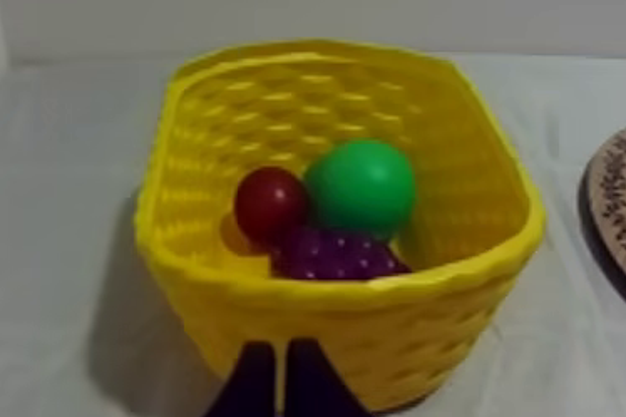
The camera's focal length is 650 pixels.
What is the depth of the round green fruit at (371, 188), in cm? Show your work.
Physical size: about 7.1 cm
Edges: (307, 172), (414, 199)
Size in the image = sqrt((414 - 307)^2 + (199 - 172)^2) = 110 px
Depth = focal length * physical size / size in the image = 650 * 7.1 / 110 = 42.0 cm
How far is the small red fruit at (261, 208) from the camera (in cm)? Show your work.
Physical size: about 4.8 cm
Edges: (239, 228), (297, 179)
Size in the image = sqrt((297 - 239)^2 + (228 - 179)^2) = 76 px
Depth = focal length * physical size / size in the image = 650 * 4.8 / 76 = 41.1 cm
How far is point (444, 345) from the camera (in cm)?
28.4
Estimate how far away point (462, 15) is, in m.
0.67
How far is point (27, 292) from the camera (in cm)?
41.6
